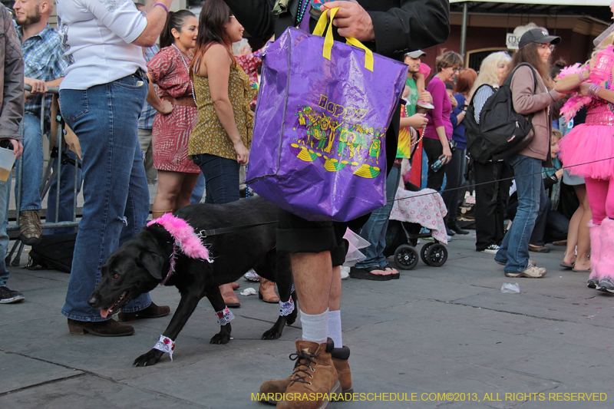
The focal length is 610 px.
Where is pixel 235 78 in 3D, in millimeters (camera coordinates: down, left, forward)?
(-902, 514, 4398)

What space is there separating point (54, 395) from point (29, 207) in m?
2.98

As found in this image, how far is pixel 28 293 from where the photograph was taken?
4488mm

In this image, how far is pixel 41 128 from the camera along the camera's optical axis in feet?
17.5

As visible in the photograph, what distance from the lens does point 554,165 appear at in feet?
25.6

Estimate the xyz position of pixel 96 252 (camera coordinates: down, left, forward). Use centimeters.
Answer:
(27, 116, 339)

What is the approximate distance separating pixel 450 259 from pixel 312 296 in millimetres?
4558

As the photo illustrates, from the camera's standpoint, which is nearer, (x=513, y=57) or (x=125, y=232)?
(x=125, y=232)

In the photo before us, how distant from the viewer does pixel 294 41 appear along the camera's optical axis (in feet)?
6.95

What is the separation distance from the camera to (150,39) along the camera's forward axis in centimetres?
340

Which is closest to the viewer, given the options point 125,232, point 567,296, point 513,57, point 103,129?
point 103,129

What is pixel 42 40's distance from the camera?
579cm

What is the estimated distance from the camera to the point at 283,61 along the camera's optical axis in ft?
6.95

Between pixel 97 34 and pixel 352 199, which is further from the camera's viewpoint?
pixel 97 34

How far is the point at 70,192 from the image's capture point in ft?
18.9

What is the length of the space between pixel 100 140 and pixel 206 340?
125 centimetres

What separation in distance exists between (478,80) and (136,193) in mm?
4680

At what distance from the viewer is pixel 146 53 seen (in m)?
6.76

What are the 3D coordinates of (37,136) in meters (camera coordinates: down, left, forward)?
(-0.59, 2.33, 5.32)

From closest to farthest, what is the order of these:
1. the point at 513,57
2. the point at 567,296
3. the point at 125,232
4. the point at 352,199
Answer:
the point at 352,199
the point at 125,232
the point at 567,296
the point at 513,57

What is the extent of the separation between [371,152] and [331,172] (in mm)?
174

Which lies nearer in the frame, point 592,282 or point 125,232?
point 125,232

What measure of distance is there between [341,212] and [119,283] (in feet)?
4.69
